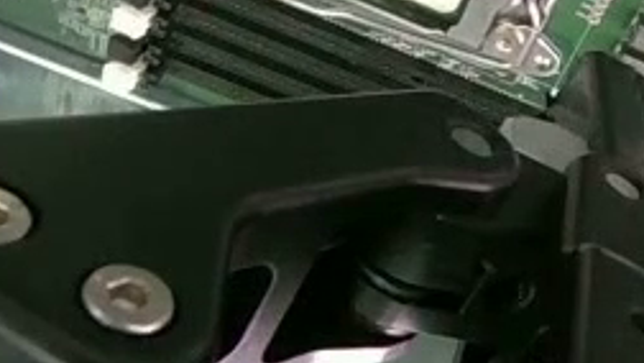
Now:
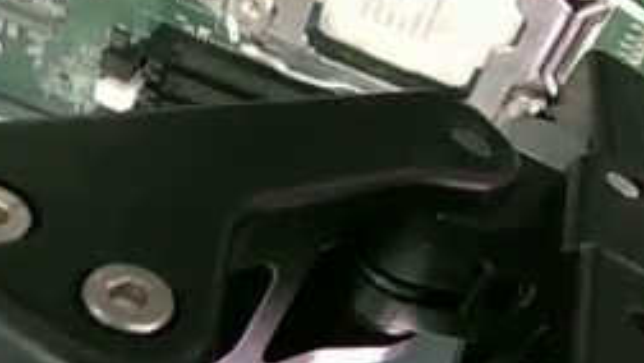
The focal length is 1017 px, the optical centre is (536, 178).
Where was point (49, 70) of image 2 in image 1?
[67, 4]
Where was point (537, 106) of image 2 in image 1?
[522, 32]
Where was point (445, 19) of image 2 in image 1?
out of view
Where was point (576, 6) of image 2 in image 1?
out of view
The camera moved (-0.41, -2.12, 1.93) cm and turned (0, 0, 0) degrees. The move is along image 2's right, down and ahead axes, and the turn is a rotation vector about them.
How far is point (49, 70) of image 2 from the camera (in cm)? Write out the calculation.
Same point in image 1: (67, 4)
Lens distortion: small
With the camera's turn undone = (67, 4) rotated by (0, 0, 0) degrees = (67, 4)
Disparity in y = 4 - 70 = -66 px
Pixels from centre = 4 - 178 = -174 px
Depth = (focal length * move down - pixels from centre * move ahead) / disparity = (1017 * (-2.12) - (-174) * 1.93) / (-66) = (-2156.04 - (-335.82)) / (-66) = -1820.22 / (-66) = 27.6 cm
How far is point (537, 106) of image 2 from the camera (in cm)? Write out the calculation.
Same point in image 1: (522, 32)
Lens distortion: small
With the camera's turn undone = (522, 32) rotated by (0, 0, 0) degrees = (522, 32)
Disparity in y = 32 - 106 = -74 px
Pixels from centre = 32 - 178 = -146 px
Depth = (focal length * move down - pixels from centre * move ahead) / disparity = (1017 * (-2.12) - (-146) * 1.93) / (-74) = (-2156.04 - (-281.78)) / (-74) = -1874.26 / (-74) = 25.3 cm
